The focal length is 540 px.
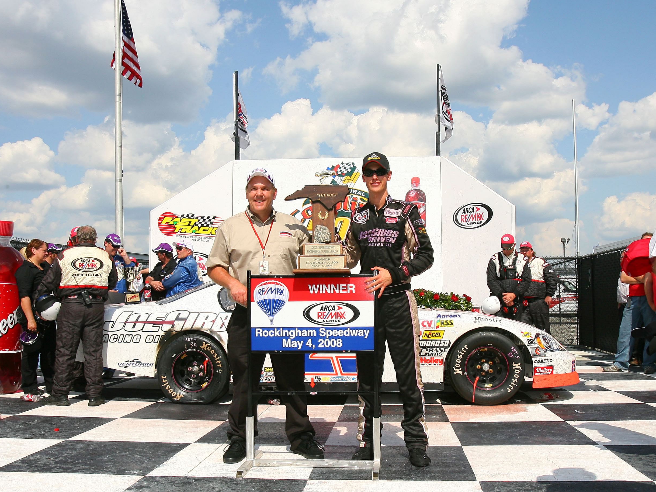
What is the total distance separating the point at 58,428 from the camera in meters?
4.23

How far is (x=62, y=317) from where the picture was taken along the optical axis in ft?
17.2

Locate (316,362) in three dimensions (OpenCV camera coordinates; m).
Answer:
(-0.10, 1.04, 4.86)

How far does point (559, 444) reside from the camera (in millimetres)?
3690

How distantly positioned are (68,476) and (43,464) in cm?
34

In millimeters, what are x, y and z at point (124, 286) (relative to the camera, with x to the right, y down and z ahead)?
(-2985, 599, 7972)

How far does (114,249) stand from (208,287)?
9.43 ft

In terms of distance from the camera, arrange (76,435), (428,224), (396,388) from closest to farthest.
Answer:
1. (76,435)
2. (396,388)
3. (428,224)

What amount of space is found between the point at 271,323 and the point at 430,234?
243 inches

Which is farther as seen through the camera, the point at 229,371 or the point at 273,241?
the point at 229,371

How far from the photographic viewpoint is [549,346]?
510 centimetres

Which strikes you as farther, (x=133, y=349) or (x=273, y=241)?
(x=133, y=349)

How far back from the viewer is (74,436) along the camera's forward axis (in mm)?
3980

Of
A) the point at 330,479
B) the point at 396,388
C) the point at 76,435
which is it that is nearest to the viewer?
the point at 330,479

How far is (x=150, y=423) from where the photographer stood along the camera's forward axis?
4427 mm

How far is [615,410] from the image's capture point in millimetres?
4793

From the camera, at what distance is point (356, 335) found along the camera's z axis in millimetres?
3214

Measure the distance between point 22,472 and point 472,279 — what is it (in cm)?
734

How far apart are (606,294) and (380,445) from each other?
777 cm

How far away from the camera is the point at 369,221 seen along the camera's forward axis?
11.5 ft

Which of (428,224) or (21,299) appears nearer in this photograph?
(21,299)

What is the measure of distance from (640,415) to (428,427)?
74.7 inches

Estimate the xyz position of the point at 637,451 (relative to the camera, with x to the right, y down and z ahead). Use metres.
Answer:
(2.00, 1.33, 3.49)
